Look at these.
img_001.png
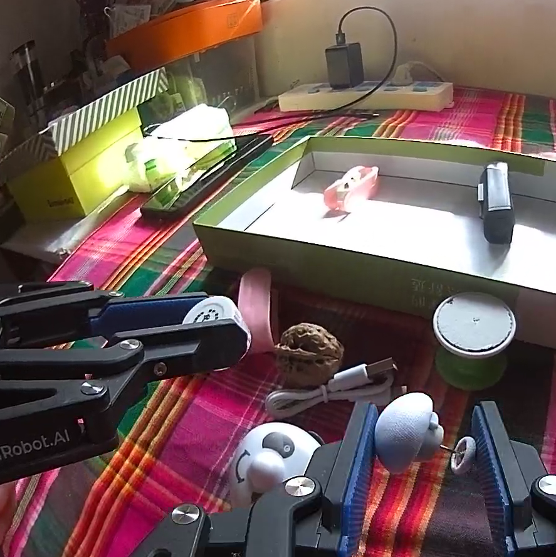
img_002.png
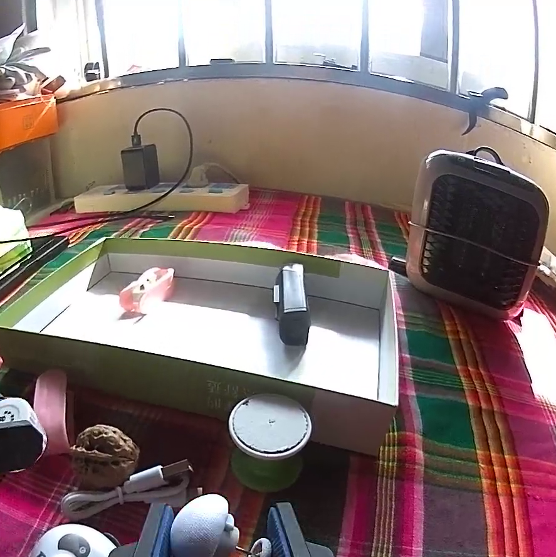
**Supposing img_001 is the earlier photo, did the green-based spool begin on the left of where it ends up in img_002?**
No

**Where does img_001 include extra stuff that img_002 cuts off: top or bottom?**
Bottom

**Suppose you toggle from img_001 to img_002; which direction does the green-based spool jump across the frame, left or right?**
Left

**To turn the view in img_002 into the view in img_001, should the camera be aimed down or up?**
Down

